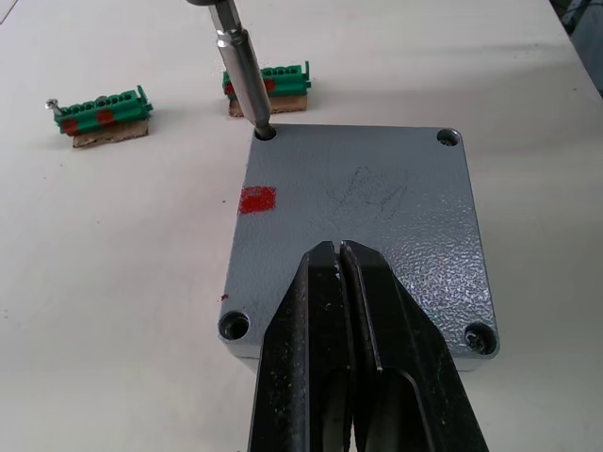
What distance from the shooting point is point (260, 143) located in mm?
127

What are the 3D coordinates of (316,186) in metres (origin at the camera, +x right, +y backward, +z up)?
(0.004, -0.118, 0.012)

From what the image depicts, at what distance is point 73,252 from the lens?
0.171 m

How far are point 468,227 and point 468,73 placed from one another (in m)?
0.159

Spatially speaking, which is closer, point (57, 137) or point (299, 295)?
point (299, 295)

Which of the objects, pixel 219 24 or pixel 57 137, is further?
pixel 57 137

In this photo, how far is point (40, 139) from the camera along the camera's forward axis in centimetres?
20.9

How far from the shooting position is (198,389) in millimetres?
141

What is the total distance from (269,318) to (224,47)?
0.246ft

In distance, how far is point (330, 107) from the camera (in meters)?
0.213

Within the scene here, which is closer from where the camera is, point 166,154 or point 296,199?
point 296,199

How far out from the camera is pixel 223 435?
0.436ft

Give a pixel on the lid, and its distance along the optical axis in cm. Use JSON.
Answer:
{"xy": [364, 226], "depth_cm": 10.5}

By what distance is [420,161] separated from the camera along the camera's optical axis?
122 millimetres

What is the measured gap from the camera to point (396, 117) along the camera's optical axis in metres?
0.208

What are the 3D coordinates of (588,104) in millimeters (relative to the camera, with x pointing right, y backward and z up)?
(165, -210, 69)

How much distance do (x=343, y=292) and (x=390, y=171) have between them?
0.180 feet
